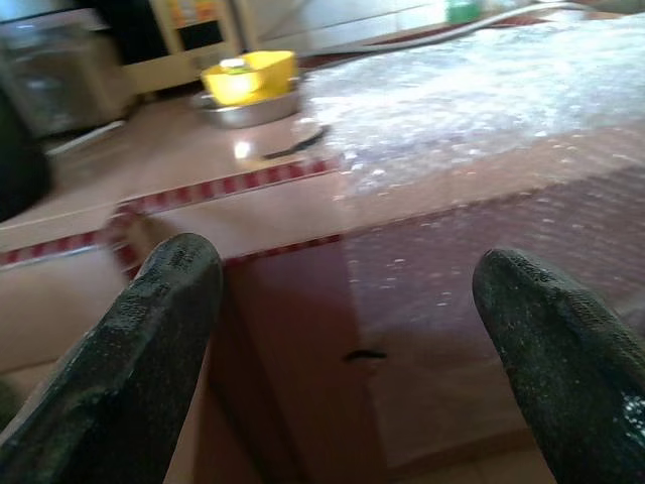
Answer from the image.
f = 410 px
* **point (424, 143) depth estimate:** 33 centimetres
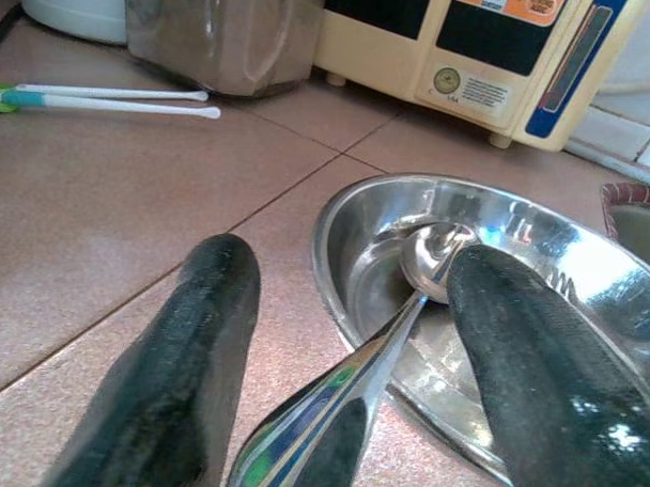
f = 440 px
* **point (429, 52) depth estimate:** 32 centimetres
